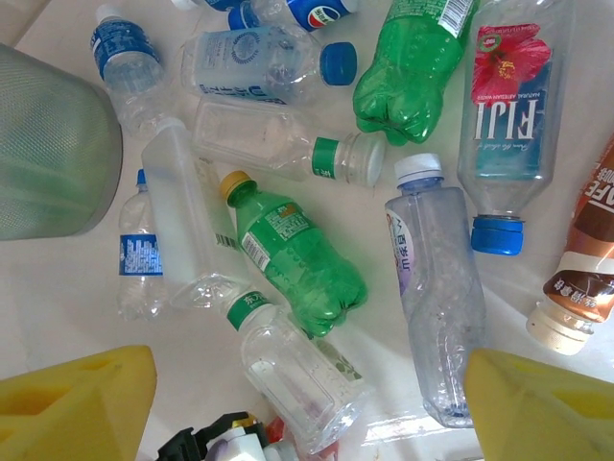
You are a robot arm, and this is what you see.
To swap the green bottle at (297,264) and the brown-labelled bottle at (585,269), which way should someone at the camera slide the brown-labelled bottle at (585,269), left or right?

left

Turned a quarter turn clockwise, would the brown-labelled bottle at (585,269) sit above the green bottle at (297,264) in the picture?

no

